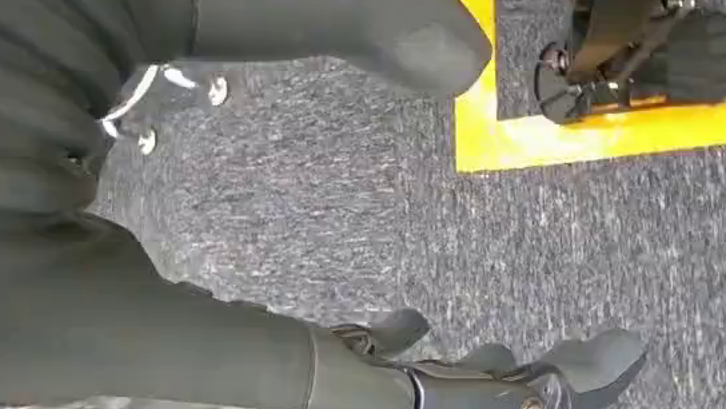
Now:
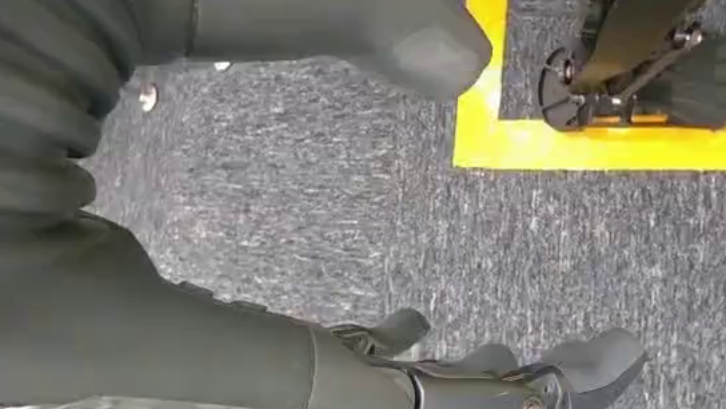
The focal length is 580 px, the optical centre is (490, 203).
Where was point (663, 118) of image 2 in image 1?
[662, 98]
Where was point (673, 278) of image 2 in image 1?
[689, 257]
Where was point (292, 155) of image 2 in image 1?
[295, 180]
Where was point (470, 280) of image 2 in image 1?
[485, 283]
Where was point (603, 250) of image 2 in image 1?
[616, 238]
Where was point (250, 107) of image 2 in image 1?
[249, 138]
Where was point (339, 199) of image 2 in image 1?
[346, 218]
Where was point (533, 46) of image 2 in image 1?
[523, 44]
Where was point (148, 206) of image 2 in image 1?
[156, 248]
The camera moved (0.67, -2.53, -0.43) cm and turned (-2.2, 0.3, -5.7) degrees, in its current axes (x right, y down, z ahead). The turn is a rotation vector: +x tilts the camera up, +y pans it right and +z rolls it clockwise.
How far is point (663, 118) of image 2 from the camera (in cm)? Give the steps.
Match in image 1: (662, 98)
Lens distortion: small
With the camera's turn undone = (662, 98) rotated by (2.2, -0.3, 5.7) degrees = (671, 93)
Disparity in y = 93 - 118 = -25 px
Pixels from centre = 93 - 203 = -110 px
Depth = (focal length * move down - pixels from centre * move ahead) / disparity = (580 * (-2.53) - (-110) * (-0.43)) / (-25) = (-1467.4 - 47.3) / (-25) = -1514.7 / (-25) = 60.6 cm
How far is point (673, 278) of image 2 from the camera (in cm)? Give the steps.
Match in image 1: (689, 257)
Lens distortion: small
With the camera's turn undone = (689, 257) rotated by (2.2, -0.3, 5.7) degrees = (680, 254)
Disparity in y = 254 - 278 = -24 px
Pixels from centre = 254 - 203 = 51 px
Depth = (focal length * move down - pixels from centre * move ahead) / disparity = (580 * (-2.53) - 51 * (-0.43)) / (-24) = (-1467.4 - (-21.93)) / (-24) = -1445.47 / (-24) = 60.2 cm
